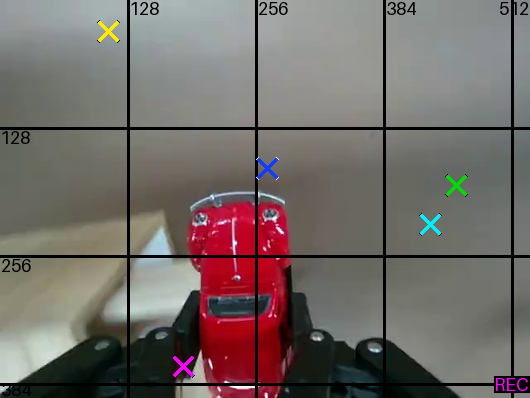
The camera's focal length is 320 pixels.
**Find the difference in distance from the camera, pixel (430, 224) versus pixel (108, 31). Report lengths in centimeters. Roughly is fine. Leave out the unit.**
7

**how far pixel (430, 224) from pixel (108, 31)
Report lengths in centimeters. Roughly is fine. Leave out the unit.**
43

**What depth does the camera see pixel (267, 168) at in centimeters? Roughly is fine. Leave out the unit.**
38

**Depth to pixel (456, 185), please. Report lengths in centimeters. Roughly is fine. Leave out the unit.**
38

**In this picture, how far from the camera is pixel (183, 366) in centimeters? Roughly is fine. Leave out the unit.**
11

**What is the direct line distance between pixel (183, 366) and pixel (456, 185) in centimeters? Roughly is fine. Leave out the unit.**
38

